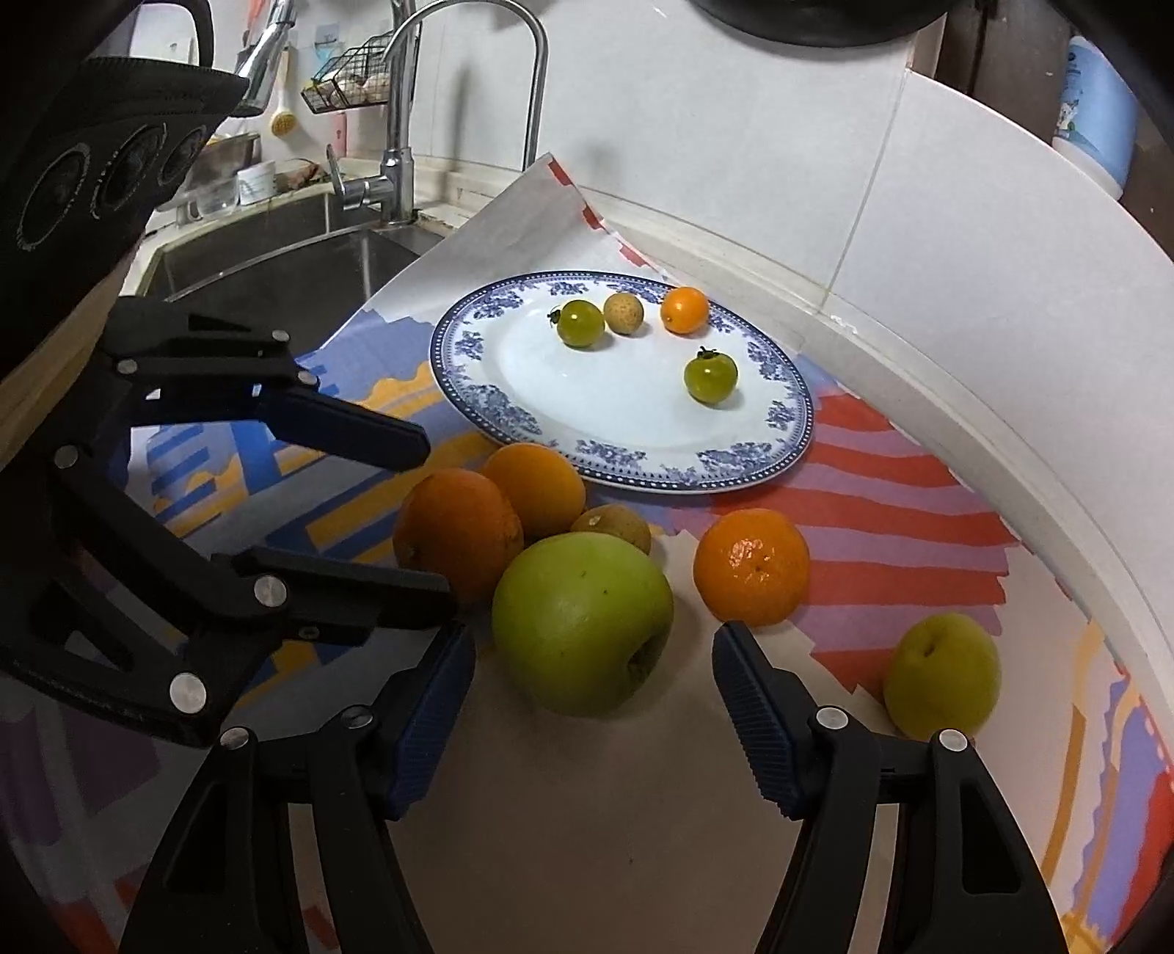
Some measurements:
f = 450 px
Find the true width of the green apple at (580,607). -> Edge to edge, the green apple at (580,607) spans 4.6 centimeters.
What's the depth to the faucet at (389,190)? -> The image puts the faucet at (389,190) at a depth of 40.7 centimeters.
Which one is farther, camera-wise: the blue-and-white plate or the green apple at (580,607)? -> Between the blue-and-white plate and the green apple at (580,607), the object deeper in the scene is the blue-and-white plate.
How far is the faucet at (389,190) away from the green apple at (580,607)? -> The segment joining the faucet at (389,190) and the green apple at (580,607) has a length of 56.0 centimeters.
